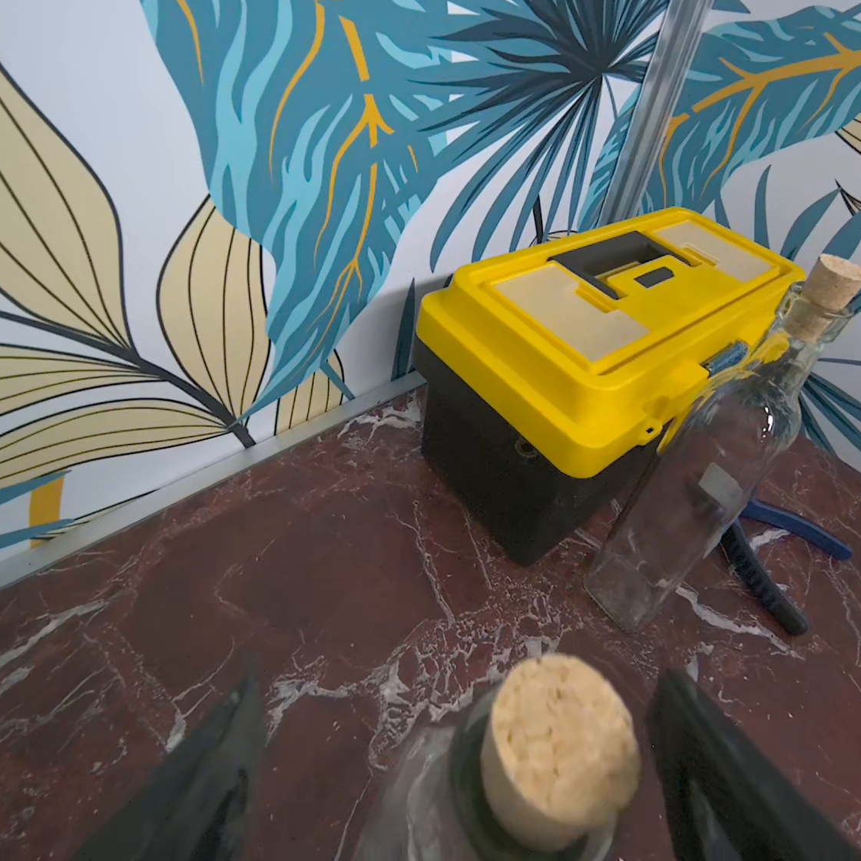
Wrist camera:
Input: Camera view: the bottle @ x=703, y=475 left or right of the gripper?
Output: right
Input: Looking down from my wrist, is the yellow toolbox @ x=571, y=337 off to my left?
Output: nope
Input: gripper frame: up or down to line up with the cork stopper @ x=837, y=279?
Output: up
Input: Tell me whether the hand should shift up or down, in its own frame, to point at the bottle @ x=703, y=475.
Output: down
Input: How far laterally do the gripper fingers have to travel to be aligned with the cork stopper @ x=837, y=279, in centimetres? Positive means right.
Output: 17
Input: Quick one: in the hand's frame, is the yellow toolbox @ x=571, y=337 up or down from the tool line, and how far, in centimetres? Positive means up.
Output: -3
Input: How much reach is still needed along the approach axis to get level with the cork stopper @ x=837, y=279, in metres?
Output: 0.17
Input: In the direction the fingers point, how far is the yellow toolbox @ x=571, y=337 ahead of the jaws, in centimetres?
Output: 25
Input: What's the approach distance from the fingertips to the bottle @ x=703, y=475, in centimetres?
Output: 19
